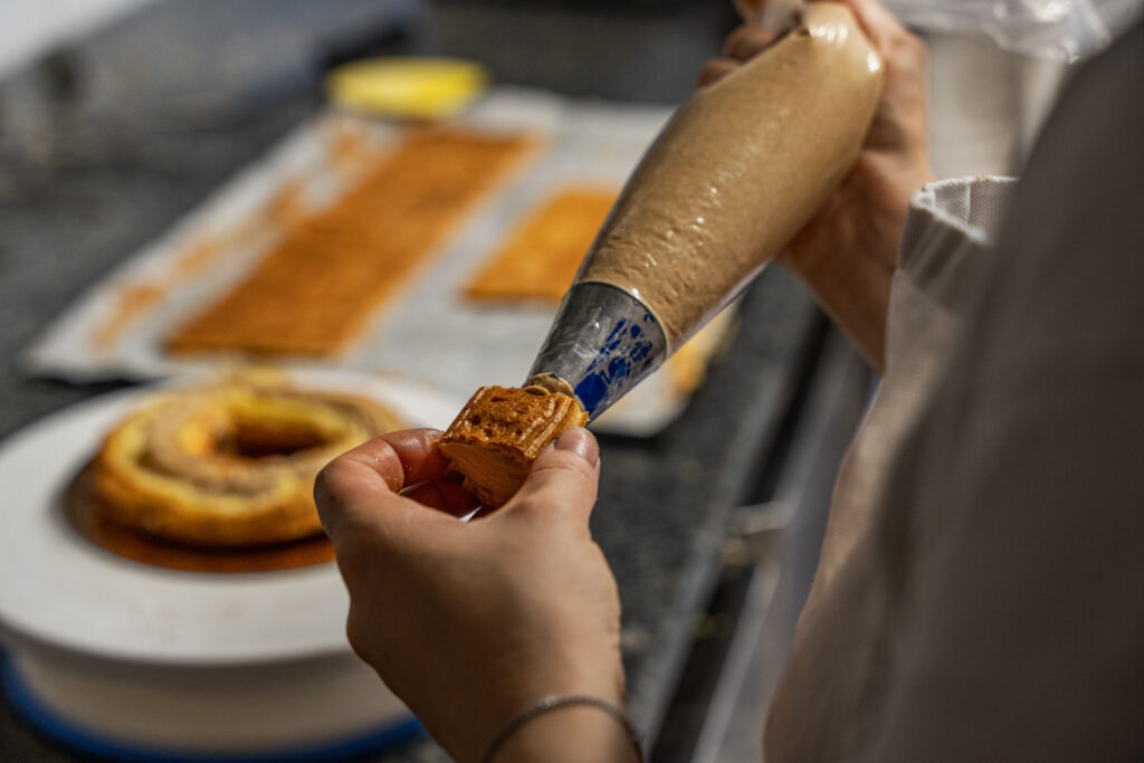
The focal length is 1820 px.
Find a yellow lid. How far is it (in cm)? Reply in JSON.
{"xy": [408, 86], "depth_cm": 165.8}
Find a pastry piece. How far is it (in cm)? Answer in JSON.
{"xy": [352, 250], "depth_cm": 135.7}
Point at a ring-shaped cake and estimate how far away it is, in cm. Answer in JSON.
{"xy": [229, 460], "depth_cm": 92.1}
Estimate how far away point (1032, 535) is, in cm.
57.5
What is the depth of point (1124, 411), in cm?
56.6
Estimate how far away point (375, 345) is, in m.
1.239
